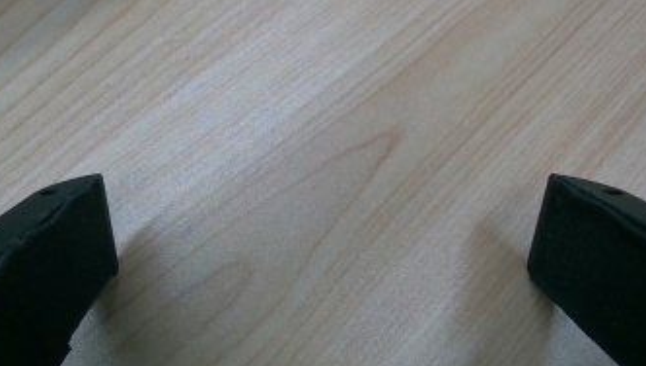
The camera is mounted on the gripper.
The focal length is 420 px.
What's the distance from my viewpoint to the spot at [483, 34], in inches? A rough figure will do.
approx. 5 in
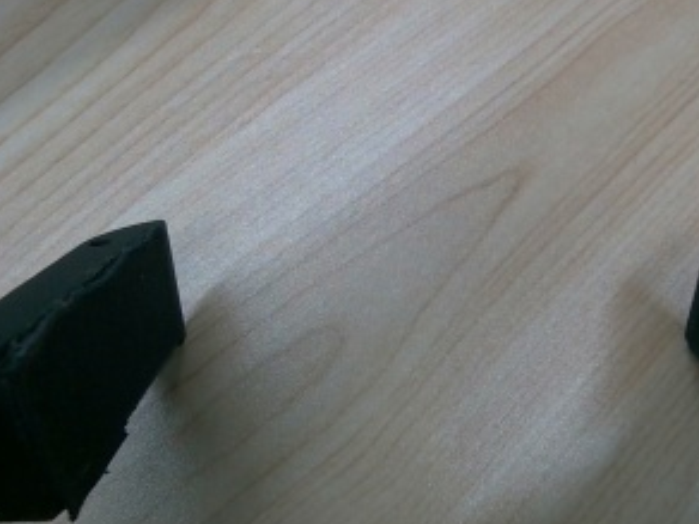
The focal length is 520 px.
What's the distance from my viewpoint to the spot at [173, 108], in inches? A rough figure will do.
approx. 5 in
